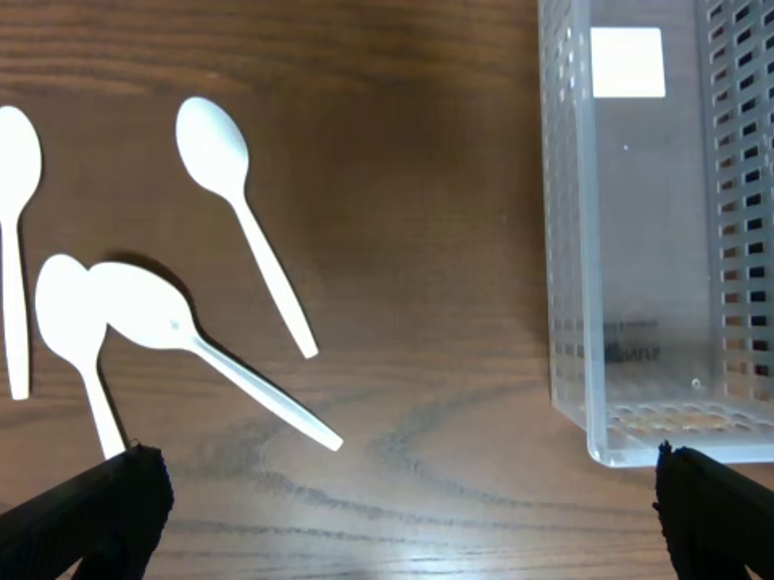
fingertips—the white spoon near 7,150 distance? Tell me briefly.
The distance separating the white spoon near 7,150 from the fingertips is 327 mm.
